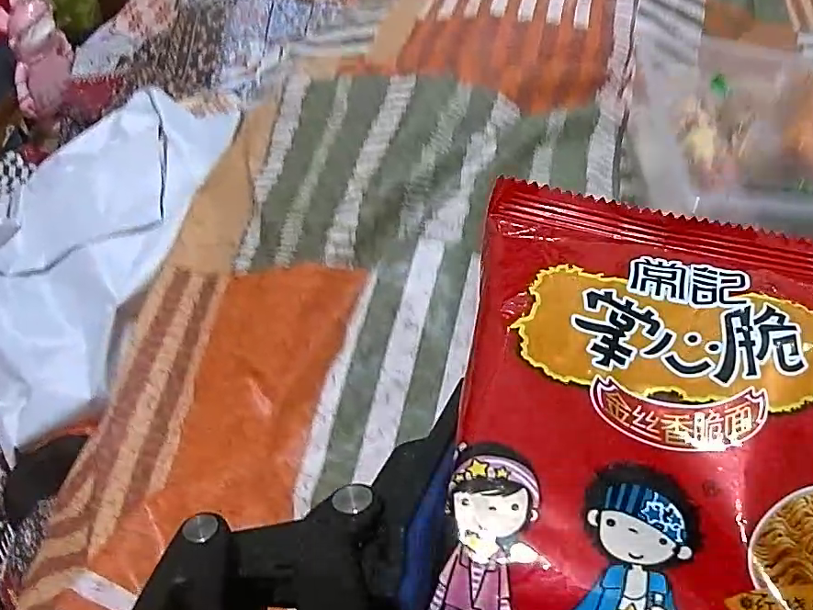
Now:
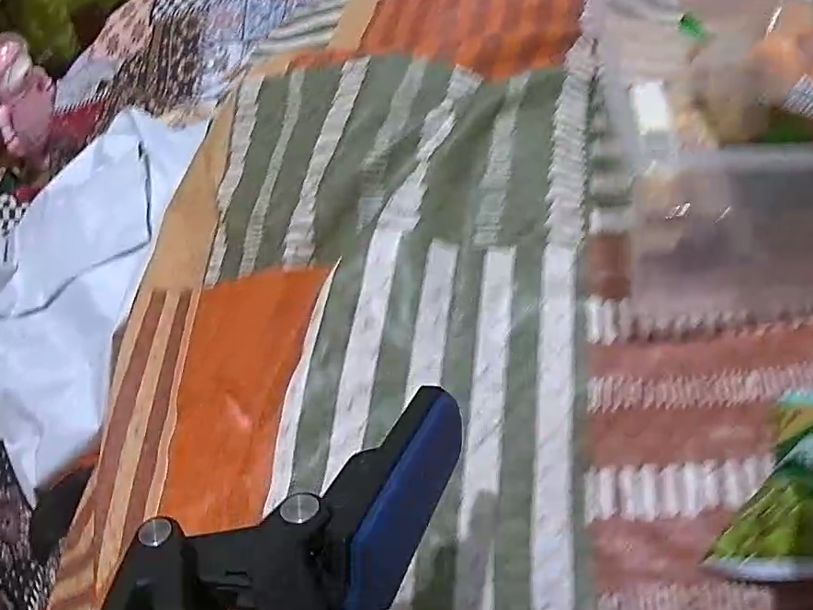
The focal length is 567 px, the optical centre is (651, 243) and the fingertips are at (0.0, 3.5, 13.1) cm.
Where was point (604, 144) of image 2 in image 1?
[631, 185]
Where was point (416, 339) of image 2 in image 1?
[453, 343]
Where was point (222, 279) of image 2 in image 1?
[254, 267]
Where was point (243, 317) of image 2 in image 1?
[274, 306]
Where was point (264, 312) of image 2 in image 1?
[296, 304]
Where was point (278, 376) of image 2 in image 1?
[309, 366]
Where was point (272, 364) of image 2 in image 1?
[302, 354]
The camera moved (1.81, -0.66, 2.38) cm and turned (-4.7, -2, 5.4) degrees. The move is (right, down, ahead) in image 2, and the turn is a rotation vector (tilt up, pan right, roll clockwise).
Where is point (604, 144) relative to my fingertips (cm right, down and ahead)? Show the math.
In image 1: (631, 185)
Lens distortion: small
With the camera's turn undone = (631, 185) rotated by (4.7, 2, -5.4) degrees = (643, 139)
Parallax in x = 643 - 604 = 39 px
Pixels from centre = 643 - 651 = -8 px
Depth = (focal length × move right - pixels from centre × move ahead) / parallax = (567 × 1.81 - (-8) × 2.38) / 39 = (1026.27 - (-19.04)) / 39 = 1045.31 / 39 = 26.8 cm
Right of the camera = (x - centre x) × depth / focal length = (604 - 651) × 26.8 / 567 = -2.2 cm
Down from the camera = (y - centre y) × depth / focal length = (144 - 243) × 26.8 / 567 = -4.7 cm
From the fingertips = (right, down, depth) - fingertips = (-2.2, -4.7, 26.8) - (0.0, 3.5, 13.1) = (-2.2, -8.2, 13.7) cm
Is that point where the fingertips would close? no
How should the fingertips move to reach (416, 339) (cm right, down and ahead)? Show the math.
In image 1: (453, 343)
Lens distortion: too large to triangulate
Depth by eye ≈ 19.2 cm
Right of the camera ≈ -8.6 cm
Down from the camera ≈ 3.5 cm
From the fingertips = (right, down, depth) - fingertips = (-8.6, 3.5, 19.2) - (0.0, 3.5, 13.1) = (-8.6, 0.0, 6.1) cm
Is that point where the fingertips would close? no
